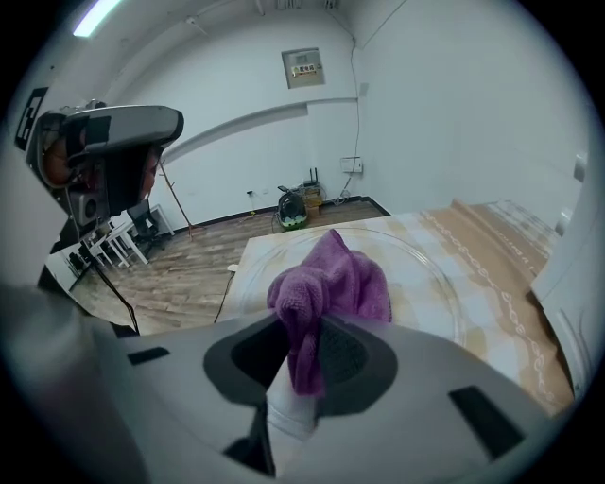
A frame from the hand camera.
Q1. Need to know the nearer one: the plate at (416, 284) or the point at (325, 138).
(a) the point at (325, 138) (b) the plate at (416, 284)
A1. (b)

Q2. In three-dimensional space, how far apart are the plate at (416, 284) and the point at (225, 255)?
(a) 0.5 meters (b) 1.8 meters (c) 0.2 meters (d) 0.9 meters
A2. (b)

Q3. I want to know how far the point at (271, 185) is from the point at (318, 109).
(a) 0.3 meters (b) 0.7 meters (c) 1.2 meters
A3. (c)

Q4. What's the depth to the point at (318, 109)?
(a) 1.4 meters (b) 1.0 meters (c) 2.0 meters (d) 2.8 meters
A4. (a)

Q5. Depth of the point at (218, 191) from the viewer?
(a) 9.4 meters (b) 4.4 meters (c) 2.1 meters (d) 20.0 meters
A5. (c)

